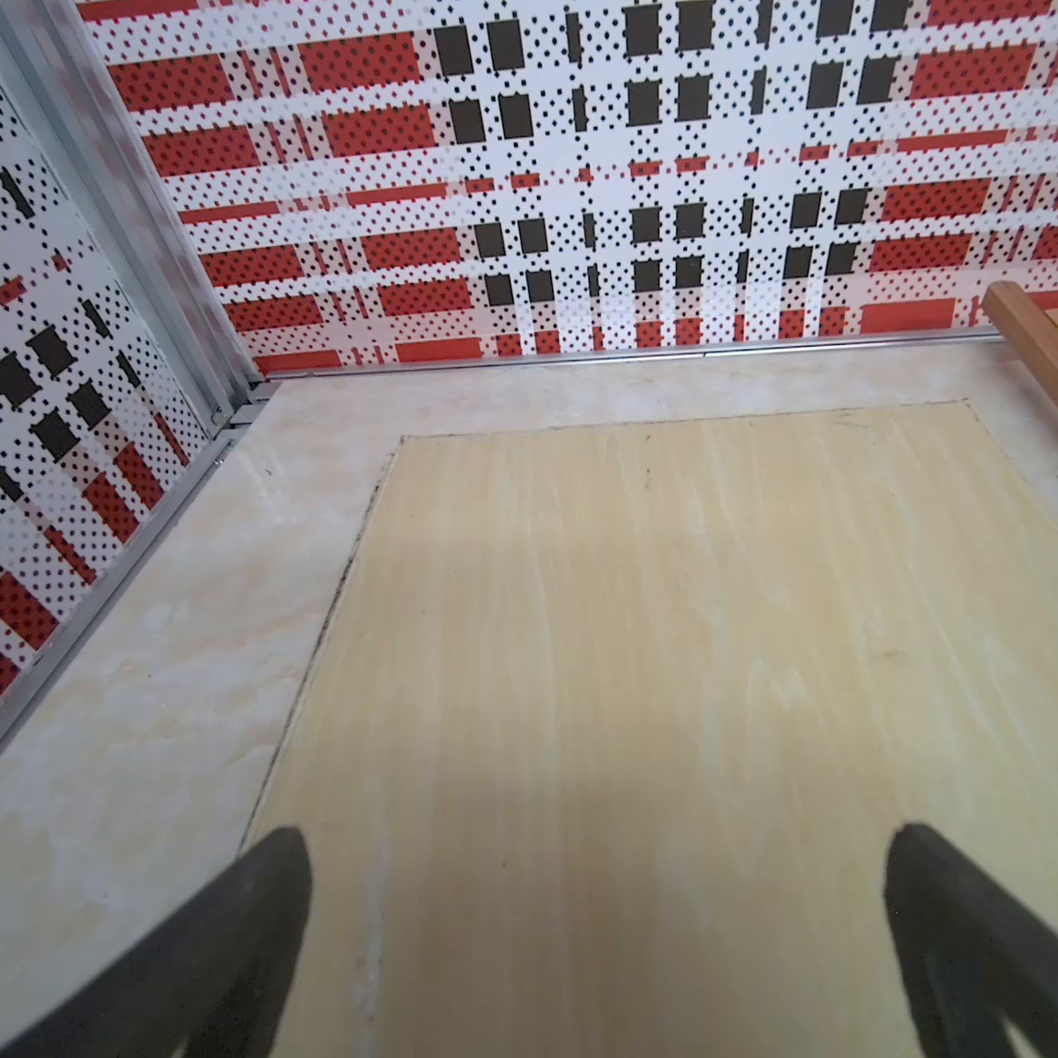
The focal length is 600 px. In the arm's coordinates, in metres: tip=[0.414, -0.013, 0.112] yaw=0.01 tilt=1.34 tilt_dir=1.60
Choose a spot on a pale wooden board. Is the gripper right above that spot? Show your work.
Pale wooden board: at (689, 651)
Spot straight below the gripper: (626, 1014)
Error right in the image ~ 0.028 m
Error up in the image ~ 0.100 m
Image right, in the arm's axes = (cos(yaw), sin(yaw)) = (cos(0.01), sin(0.01)) = (1.000, 0.010)
Image up, in the arm's axes = (-sin(yaw), cos(yaw)) = (-0.010, 1.000)
Move = error right * image right + error up * image up = 0.028 * (1.000, 0.010) + 0.100 * (-0.010, 1.000) = (0.027, 0.100) m
Goal = tip + move = (0.414, -0.013) + (0.027, 0.100) = (0.441, 0.087) m
Length of the move = sqrt(0.027**2 + 0.100**2) = 0.104 m
Lined up (within 0.02 m)? 0.104 >= 0.02, so no
